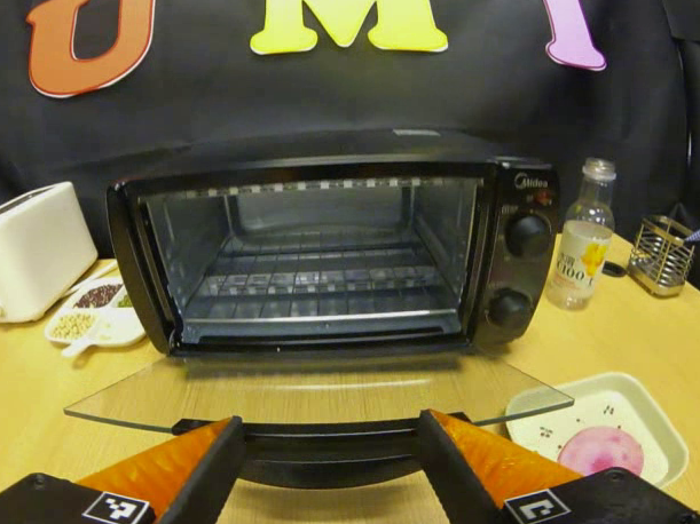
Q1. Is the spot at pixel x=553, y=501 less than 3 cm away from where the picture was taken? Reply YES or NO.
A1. NO

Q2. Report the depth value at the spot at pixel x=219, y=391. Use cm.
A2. Approximately 27 cm.

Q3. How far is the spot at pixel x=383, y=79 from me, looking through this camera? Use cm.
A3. That's 51 cm.

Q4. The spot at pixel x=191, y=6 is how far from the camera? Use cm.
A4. Close to 42 cm.

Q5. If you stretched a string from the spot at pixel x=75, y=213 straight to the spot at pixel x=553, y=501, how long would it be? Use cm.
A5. ~62 cm

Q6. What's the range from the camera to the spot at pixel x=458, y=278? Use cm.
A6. The spot at pixel x=458, y=278 sits about 28 cm away.

